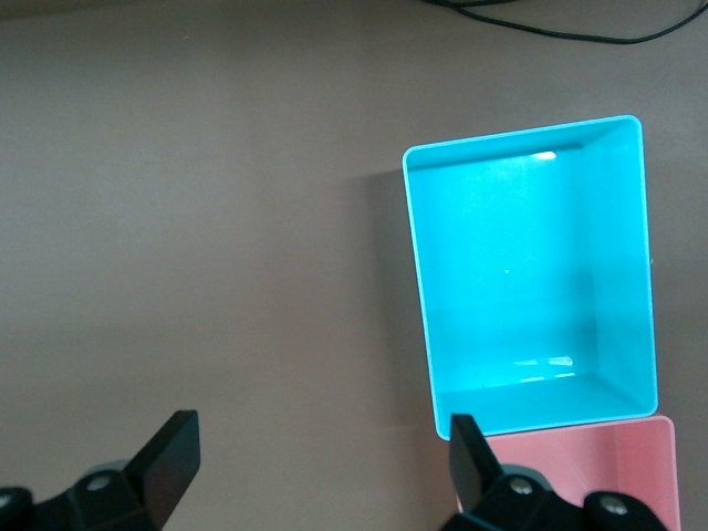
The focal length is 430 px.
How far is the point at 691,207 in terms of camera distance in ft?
1.737

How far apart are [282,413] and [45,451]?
1.121 feet

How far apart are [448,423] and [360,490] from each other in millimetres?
191

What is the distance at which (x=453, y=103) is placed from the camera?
52.3 centimetres

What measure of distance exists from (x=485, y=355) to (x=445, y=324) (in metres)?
0.067

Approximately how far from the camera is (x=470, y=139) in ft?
1.398

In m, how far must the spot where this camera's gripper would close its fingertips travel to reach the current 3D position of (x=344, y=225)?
0.397

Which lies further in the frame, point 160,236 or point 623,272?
point 160,236

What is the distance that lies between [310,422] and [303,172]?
33.1 centimetres

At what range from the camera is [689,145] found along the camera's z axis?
52.1 cm

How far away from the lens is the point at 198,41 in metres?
0.522

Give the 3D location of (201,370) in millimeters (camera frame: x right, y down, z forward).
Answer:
(-208, 138, 573)

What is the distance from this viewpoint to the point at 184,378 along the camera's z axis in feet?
1.889

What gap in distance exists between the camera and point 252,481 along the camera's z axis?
59.1 cm

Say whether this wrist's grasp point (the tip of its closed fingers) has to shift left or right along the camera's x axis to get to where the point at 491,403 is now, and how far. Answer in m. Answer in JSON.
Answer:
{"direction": "right", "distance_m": 0.177}

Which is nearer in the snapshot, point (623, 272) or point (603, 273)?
point (623, 272)

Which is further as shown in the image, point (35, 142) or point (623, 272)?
point (35, 142)

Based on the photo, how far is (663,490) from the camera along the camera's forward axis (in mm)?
490

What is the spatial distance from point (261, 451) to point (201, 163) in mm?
394

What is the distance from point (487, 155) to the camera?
0.514m

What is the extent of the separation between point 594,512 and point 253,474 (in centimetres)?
58.1

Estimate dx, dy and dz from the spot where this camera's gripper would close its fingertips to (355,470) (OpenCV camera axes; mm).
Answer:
(9, 219, 420)

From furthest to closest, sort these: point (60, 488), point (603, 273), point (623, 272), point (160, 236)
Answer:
1. point (60, 488)
2. point (160, 236)
3. point (603, 273)
4. point (623, 272)

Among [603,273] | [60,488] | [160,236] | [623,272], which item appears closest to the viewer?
[623,272]

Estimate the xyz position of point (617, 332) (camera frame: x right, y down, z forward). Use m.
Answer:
(0.312, 0.078, 0.507)

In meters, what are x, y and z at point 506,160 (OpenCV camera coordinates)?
(0.185, -0.132, 0.529)

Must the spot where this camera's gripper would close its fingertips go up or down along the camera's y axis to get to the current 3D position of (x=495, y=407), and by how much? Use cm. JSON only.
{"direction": "down", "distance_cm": 11.0}
